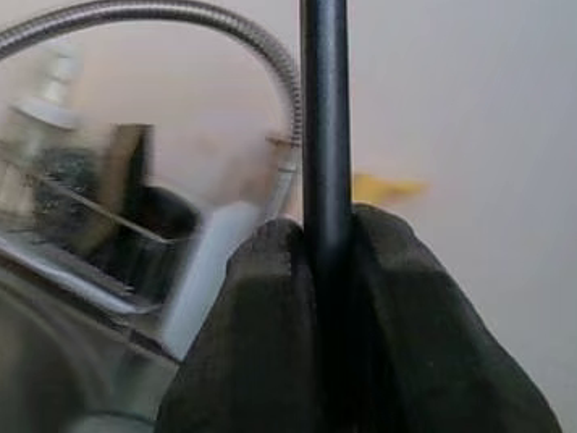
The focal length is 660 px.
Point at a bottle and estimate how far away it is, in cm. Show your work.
Position in the image: (41, 123)
Opposite edges: (18, 160), (76, 62)
Apparent size = sqrt((76 - 18)^2 + (160 - 62)^2) = 114 px
Physical size ≈ 9.9 cm
Distance from the camera = focal length * physical size / apparent size = 660 * 9.9 / 114 = 57.3 cm
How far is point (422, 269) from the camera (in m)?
0.077
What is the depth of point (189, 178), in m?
0.567
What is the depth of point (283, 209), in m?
0.428
